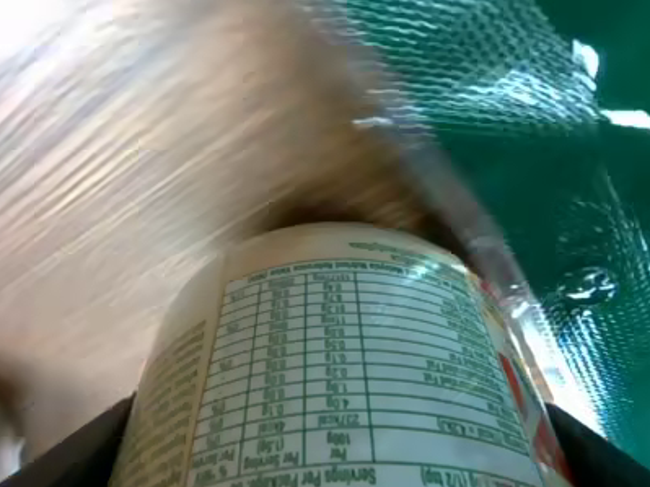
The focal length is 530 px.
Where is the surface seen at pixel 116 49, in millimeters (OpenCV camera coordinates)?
(-33, -31, 84)

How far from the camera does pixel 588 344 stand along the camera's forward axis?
0.105m

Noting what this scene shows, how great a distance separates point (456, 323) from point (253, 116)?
0.048 m

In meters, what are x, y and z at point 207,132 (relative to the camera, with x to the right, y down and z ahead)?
(-0.020, -0.019, 0.093)

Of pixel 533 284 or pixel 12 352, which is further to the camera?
pixel 12 352

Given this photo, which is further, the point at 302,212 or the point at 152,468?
the point at 302,212

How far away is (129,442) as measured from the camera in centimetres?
7.6

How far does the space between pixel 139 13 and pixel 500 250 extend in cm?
7.4

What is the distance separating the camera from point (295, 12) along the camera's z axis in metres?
0.078

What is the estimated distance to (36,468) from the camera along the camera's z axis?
6.9cm

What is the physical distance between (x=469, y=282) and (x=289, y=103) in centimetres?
4.3

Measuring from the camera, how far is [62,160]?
3.89 inches

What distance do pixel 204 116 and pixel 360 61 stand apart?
1.12 inches

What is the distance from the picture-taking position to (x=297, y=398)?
6.4cm

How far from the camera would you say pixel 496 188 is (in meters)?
0.090

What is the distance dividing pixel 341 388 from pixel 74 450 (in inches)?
1.53

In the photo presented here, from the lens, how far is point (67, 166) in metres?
0.100

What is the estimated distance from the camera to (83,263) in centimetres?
11.6

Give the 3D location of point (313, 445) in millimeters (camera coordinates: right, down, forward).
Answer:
(-1, 22, 59)

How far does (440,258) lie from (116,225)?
6.5 cm

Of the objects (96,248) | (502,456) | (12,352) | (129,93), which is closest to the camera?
(502,456)

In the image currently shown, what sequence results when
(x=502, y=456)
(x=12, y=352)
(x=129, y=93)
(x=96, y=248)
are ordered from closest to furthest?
(x=502, y=456)
(x=129, y=93)
(x=96, y=248)
(x=12, y=352)

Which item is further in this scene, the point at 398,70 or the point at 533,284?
the point at 533,284
